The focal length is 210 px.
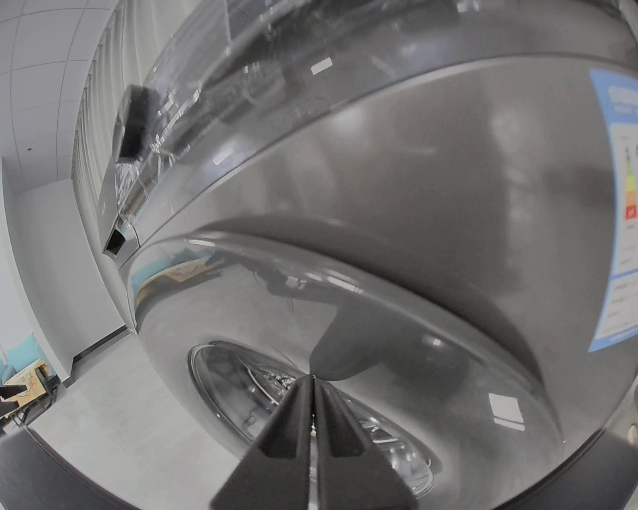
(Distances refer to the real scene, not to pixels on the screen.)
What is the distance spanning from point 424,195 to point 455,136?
2.1cm

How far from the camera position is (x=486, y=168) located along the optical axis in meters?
0.050

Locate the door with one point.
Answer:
[438,360]

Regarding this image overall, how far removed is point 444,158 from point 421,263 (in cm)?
3.6

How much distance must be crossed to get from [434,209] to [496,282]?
0.109 feet

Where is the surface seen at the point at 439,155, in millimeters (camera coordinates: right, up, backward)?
(37, 31, -57)

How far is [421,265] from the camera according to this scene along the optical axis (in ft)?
0.231

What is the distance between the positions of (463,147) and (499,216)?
0.076 ft

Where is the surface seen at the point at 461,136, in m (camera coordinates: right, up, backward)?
(0.042, 0.035, -0.051)

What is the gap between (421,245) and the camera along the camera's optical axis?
2.69 inches

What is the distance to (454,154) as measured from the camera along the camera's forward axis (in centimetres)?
5.4

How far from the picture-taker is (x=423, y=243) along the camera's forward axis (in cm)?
6.8

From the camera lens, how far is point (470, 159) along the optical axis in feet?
0.169

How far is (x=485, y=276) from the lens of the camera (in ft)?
0.198

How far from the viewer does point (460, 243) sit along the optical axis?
61mm
